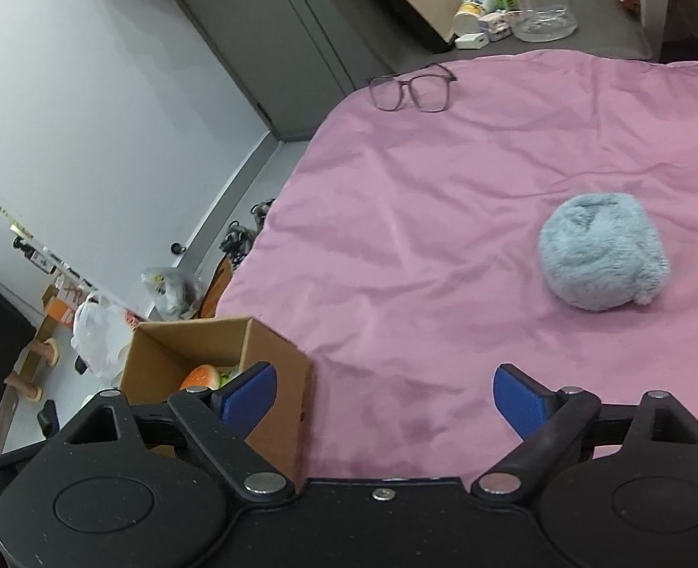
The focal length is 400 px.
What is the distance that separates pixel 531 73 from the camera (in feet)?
1.326

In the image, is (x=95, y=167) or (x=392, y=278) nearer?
(x=392, y=278)

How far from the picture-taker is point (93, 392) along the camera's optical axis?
1.350m

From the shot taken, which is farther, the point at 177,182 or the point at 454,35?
the point at 177,182

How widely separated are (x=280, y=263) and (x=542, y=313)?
283 millimetres

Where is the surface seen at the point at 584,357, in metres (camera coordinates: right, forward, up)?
(0.158, 0.234, -0.051)

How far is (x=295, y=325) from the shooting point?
1.269ft

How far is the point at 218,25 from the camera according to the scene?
118.8cm

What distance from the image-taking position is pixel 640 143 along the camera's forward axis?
289mm

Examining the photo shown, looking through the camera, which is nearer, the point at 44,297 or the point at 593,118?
the point at 593,118

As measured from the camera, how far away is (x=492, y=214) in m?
0.339

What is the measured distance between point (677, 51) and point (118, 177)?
161.1 cm

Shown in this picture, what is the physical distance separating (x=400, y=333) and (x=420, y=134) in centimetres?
24.5

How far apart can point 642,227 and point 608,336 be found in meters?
0.079

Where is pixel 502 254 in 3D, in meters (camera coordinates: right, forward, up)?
(0.126, 0.313, 0.024)

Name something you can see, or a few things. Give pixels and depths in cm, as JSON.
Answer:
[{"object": "box", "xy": [291, 400], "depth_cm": 30.6}]

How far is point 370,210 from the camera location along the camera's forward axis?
418 mm

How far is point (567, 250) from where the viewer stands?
22.6cm
